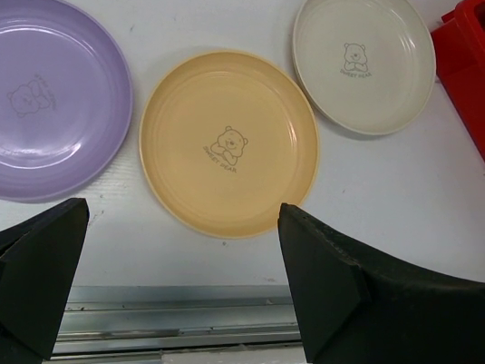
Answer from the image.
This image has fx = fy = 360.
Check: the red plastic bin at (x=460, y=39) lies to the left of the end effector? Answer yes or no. no
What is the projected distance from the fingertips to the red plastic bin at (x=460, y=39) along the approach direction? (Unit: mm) 304 mm more.
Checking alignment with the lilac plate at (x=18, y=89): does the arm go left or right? left
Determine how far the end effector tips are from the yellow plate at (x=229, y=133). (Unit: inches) 10.0 in away.
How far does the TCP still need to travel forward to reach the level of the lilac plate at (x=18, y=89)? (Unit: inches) Close to 7.7 in.
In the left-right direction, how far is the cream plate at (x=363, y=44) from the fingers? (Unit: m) Looks like 0.216 m right.
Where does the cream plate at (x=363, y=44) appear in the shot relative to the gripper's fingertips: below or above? The cream plate at (x=363, y=44) appears above the gripper's fingertips in the shot.
